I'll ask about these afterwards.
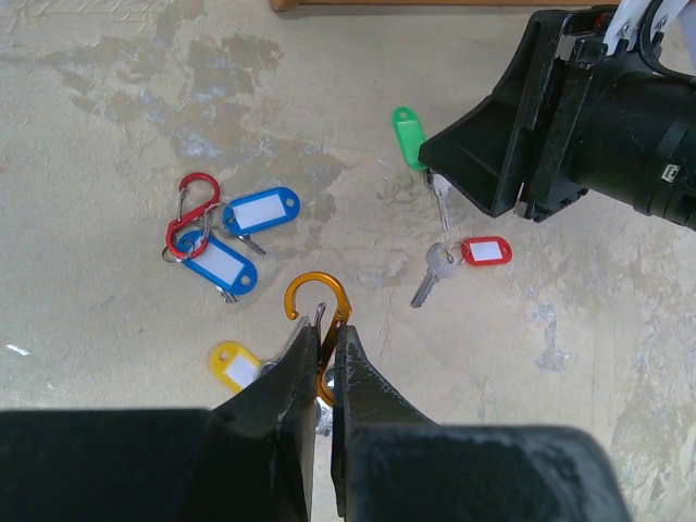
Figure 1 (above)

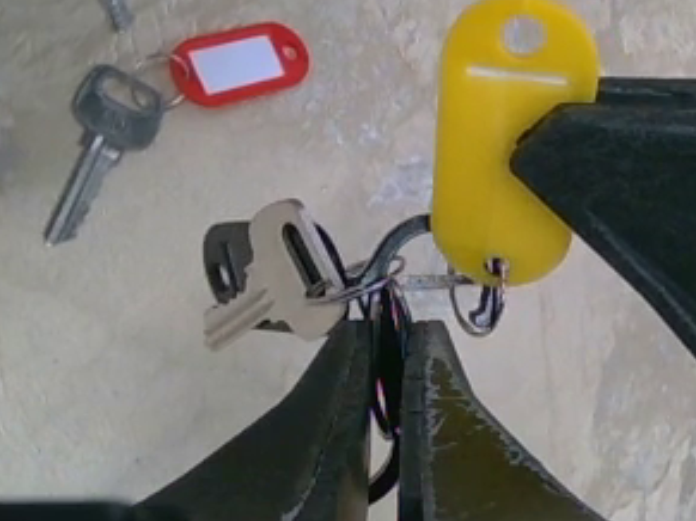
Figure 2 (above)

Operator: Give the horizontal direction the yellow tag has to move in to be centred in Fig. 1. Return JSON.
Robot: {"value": "right"}
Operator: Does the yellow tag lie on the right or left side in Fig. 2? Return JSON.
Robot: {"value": "right"}
